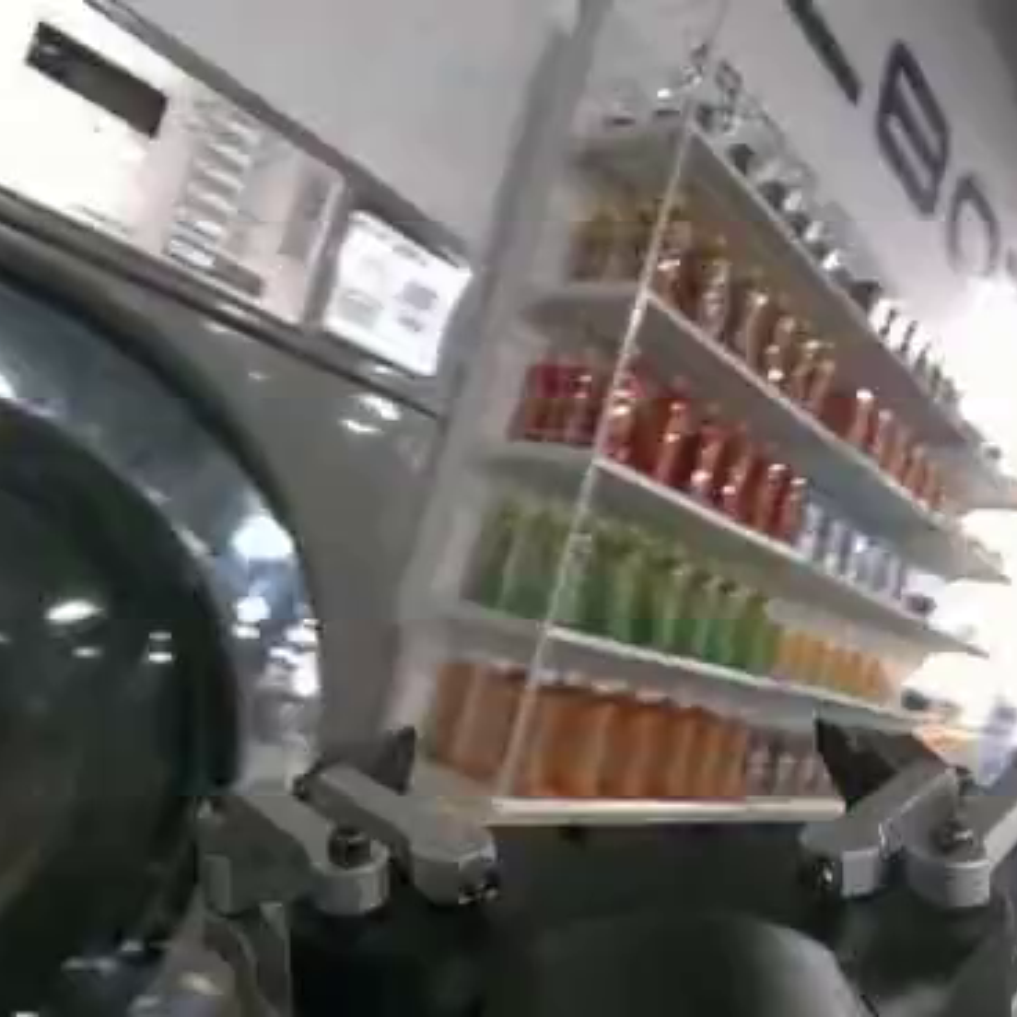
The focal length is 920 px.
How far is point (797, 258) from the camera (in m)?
2.021
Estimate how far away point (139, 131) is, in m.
0.493
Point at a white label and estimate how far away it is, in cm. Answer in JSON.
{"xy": [399, 283], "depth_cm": 64.9}
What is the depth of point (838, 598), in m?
2.700
